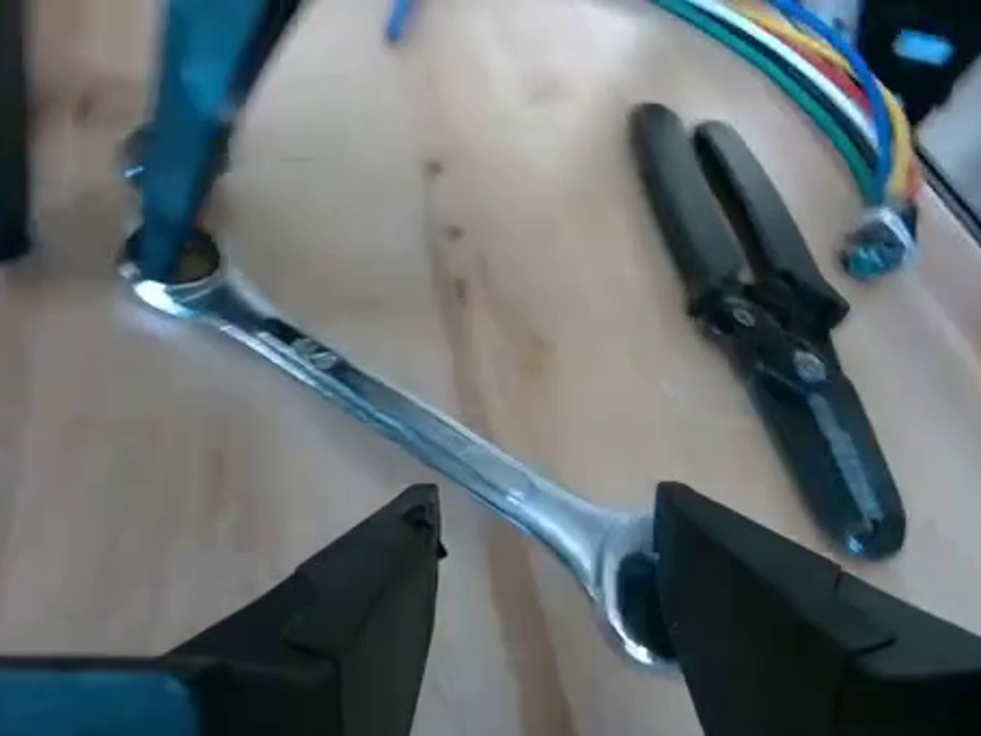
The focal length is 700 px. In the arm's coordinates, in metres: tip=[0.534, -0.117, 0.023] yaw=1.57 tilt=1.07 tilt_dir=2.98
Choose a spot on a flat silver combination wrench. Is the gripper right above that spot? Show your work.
Flat silver combination wrench: pixel (391, 411)
Spot straight below the gripper: (505, 590)
Gap right in the image ≈ -0.025 m
Gap up in the image ≈ 0.034 m
Image right, in the arm's axes = (cos(yaw), sin(yaw)) = (cos(1.57), sin(1.57)) = (0.001, 1.000)
Image up, in the arm's axes = (-sin(yaw), cos(yaw)) = (-1.000, 0.001)
Move = gap right × image right + gap up × image up = -0.025 × (0.001, 1.000) + 0.034 × (-1.000, 0.001) = (-0.034, -0.025) m
New position = tip + move = (0.534, -0.117) + (-0.034, -0.025) = (0.500, -0.142) m
Distance to move = √((-0.034)² + (-0.025)²) = 0.042 m
Lined up (within 0.02 m)? 0.042 ≥ 0.02, so no
